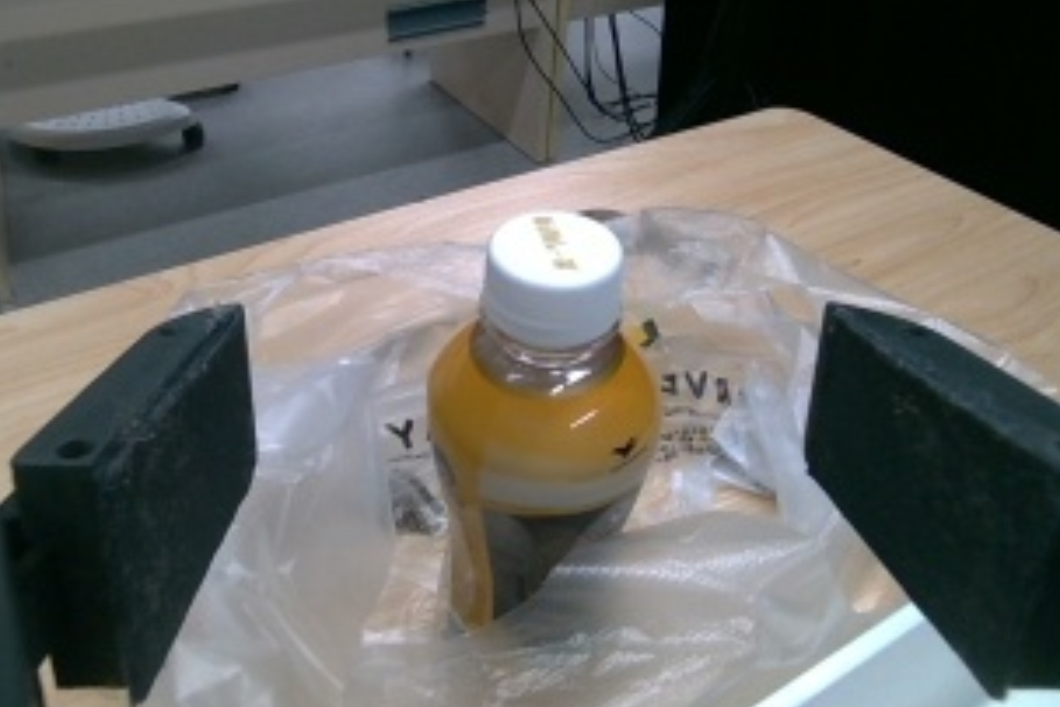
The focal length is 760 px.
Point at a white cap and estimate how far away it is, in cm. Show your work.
Position in the image: (550, 288)
Opposite edges: (488, 280), (620, 280)
Apparent size = 620 - 488 = 132 px
Real size ~ 2.8 cm
Distance from the camera = focal length * real size / apparent size = 760 * 2.8 / 132 = 16.1 cm
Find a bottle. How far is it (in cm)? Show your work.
Position in the image: (540, 386)
Opposite edges: (519, 219), (562, 559)
Apparent size = sqrt((562 - 519)**2 + (559 - 219)**2) = 343 px
Real size ~ 8.2 cm
Distance from the camera = focal length * real size / apparent size = 760 * 8.2 / 343 = 18.2 cm
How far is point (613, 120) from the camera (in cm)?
182.5
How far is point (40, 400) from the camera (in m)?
0.359
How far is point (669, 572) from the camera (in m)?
0.172
